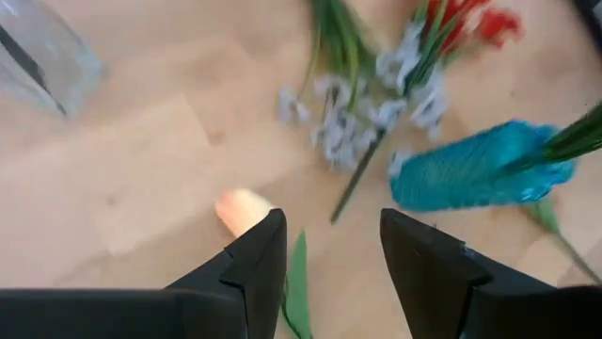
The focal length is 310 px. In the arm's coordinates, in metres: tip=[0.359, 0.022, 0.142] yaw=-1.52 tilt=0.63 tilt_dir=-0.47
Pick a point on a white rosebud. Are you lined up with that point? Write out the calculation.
White rosebud: pixel (242, 209)
Spot straight below the gripper: (253, 228)
Offset right in the image ≈ -0.012 m
Offset up in the image ≈ 0.015 m
Image right, in the arm's axes = (cos(yaw), sin(yaw)) = (cos(-1.52), sin(-1.52)) = (0.051, -0.999)
Image up, in the arm's axes = (-sin(yaw), cos(yaw)) = (0.999, 0.051)
Move = offset right × image right + offset up × image up = -0.012 × (0.051, -0.999) + 0.015 × (0.999, 0.051) = (0.014, 0.013) m
Goal = tip + move = (0.359, 0.022) + (0.014, 0.013) = (0.373, 0.035) m
Distance to move = √(0.014² + 0.013²) = 0.019 m
Lined up (within 0.02 m)? 0.019 < 0.02, so yes
